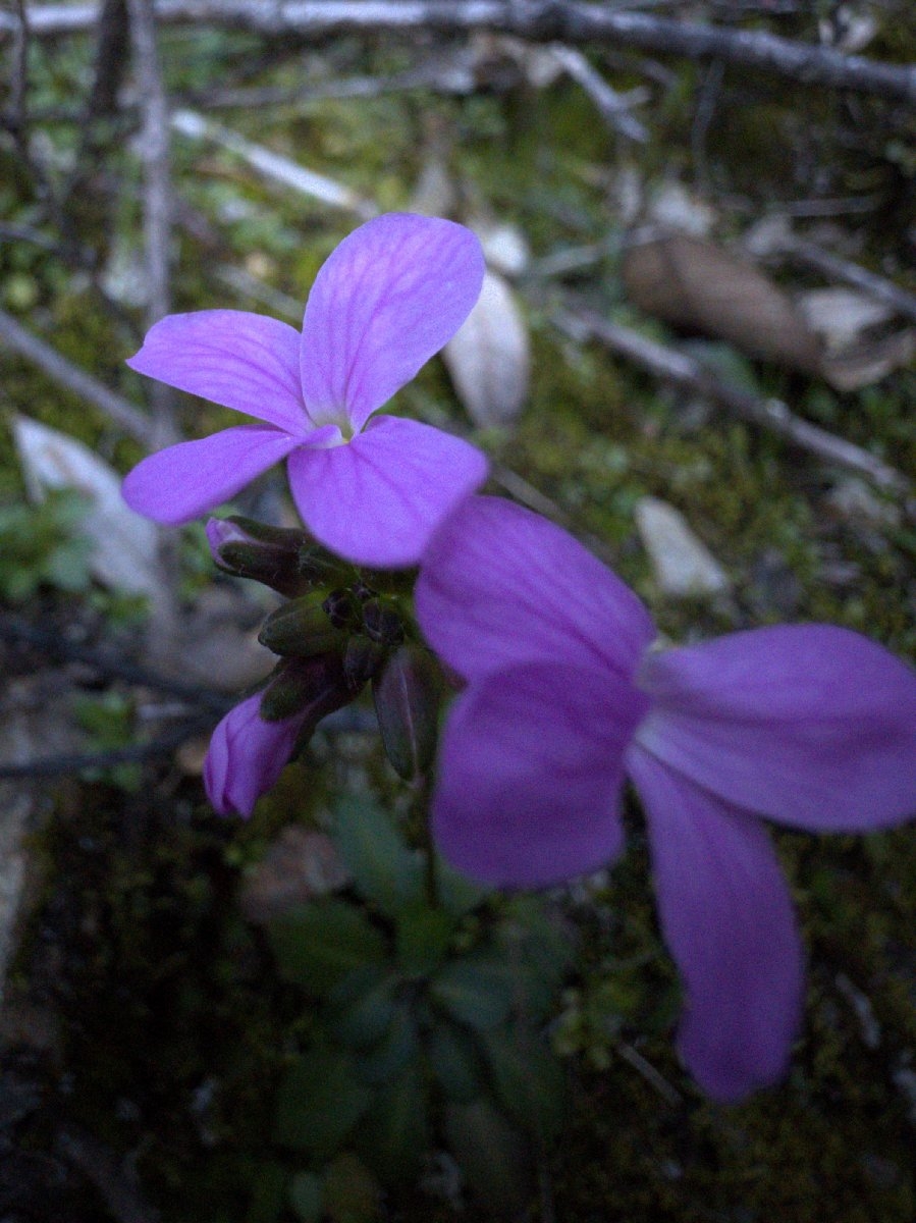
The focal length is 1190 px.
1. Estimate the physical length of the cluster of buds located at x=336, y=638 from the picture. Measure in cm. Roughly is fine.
approximately 2cm
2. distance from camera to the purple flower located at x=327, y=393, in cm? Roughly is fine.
approximately 7cm
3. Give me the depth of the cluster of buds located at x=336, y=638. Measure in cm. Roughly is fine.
approximately 7cm
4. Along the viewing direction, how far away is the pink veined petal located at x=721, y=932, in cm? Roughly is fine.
approximately 5cm
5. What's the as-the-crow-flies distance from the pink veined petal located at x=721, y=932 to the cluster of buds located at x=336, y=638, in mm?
approximately 28mm
